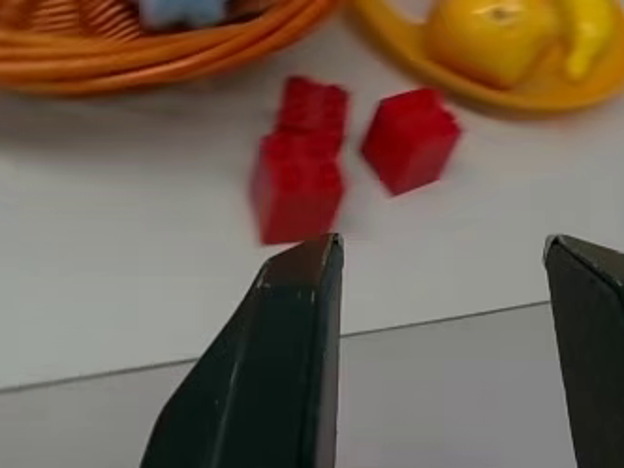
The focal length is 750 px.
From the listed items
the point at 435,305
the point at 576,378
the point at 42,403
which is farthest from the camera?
the point at 435,305

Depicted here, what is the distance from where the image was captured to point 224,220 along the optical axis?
1.054 feet

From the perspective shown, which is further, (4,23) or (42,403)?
(4,23)

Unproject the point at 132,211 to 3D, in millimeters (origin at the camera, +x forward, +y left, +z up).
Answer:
(315, 74, 9)

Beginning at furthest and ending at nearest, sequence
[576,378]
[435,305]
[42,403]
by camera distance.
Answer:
[435,305] → [42,403] → [576,378]

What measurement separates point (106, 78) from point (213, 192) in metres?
0.076

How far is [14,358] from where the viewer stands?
0.884 ft

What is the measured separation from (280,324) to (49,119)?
0.949 ft

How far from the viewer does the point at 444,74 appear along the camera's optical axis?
0.381 metres

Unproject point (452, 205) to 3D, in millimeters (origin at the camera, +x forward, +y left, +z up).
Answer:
(358, -69, 14)

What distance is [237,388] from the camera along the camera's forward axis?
0.069m

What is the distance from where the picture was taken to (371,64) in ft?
1.319

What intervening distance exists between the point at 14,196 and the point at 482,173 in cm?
21.9

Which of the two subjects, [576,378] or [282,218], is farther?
[282,218]

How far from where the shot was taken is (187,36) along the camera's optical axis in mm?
278

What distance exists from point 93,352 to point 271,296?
0.703 ft

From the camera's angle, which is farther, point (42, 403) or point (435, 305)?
point (435, 305)

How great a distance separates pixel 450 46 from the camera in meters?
0.371

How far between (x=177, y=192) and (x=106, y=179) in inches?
1.18

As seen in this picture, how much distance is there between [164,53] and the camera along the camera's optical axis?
27.2 centimetres

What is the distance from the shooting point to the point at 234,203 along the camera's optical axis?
32.7 cm

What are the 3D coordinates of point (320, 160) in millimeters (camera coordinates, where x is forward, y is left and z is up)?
(304, -4, 30)
